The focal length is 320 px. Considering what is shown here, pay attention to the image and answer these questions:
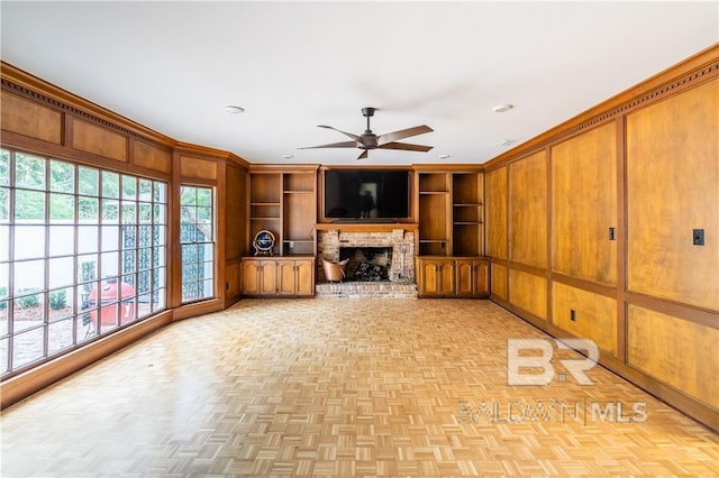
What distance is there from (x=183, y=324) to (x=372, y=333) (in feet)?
9.05

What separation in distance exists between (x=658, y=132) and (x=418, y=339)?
3112mm

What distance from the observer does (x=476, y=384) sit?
9.49ft

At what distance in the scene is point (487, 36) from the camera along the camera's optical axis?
207cm

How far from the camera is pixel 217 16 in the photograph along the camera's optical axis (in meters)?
1.88

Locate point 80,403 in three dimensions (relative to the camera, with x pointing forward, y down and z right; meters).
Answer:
(2.59, 1.33, -2.25)

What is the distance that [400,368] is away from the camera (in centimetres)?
323

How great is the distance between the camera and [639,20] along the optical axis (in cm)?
192

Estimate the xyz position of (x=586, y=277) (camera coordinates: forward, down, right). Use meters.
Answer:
(3.59, 0.43, 2.55)

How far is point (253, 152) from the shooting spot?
5.42 metres

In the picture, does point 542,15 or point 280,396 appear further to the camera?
point 280,396

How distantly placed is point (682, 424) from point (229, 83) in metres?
4.40

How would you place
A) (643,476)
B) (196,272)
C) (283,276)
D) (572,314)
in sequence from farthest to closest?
(283,276) → (196,272) → (572,314) → (643,476)

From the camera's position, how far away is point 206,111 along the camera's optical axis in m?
3.47

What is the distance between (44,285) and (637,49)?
16.9 feet

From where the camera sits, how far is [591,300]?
350cm

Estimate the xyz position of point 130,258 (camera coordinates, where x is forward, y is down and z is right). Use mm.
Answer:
(4039, 247, -2876)

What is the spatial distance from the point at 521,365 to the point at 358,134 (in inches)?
128

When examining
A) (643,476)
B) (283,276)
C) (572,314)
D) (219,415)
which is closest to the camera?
(643,476)

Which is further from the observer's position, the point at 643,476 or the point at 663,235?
the point at 663,235

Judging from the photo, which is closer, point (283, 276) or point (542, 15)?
point (542, 15)

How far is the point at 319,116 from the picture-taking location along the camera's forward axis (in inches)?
139

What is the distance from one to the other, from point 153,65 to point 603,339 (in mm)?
4813
